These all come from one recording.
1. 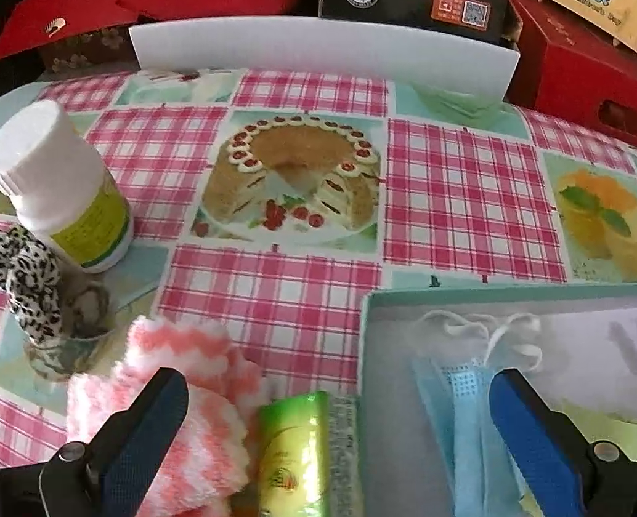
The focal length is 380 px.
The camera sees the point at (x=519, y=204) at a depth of 23.1 centimeters.
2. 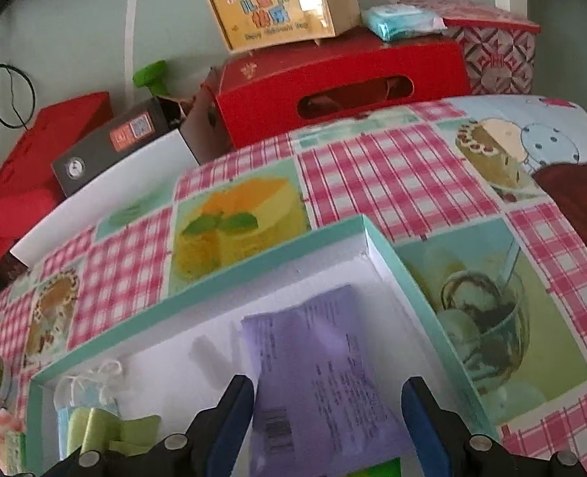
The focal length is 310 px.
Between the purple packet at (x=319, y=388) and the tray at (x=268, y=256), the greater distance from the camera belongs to the tray.
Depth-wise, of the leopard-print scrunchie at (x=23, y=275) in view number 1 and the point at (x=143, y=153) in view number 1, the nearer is the leopard-print scrunchie at (x=23, y=275) in view number 1.
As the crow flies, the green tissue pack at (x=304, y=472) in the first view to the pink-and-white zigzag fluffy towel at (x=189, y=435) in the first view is 4.4 centimeters.
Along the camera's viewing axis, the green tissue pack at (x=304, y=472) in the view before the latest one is 11.8 centimeters out.
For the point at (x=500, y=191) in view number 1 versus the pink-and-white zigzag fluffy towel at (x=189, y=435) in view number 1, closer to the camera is the pink-and-white zigzag fluffy towel at (x=189, y=435) in view number 1.
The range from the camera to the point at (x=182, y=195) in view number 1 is 23.5 centimeters.
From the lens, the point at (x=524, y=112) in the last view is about 23.4 centimeters away.
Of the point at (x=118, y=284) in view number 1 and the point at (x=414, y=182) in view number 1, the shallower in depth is the point at (x=118, y=284) in view number 1.
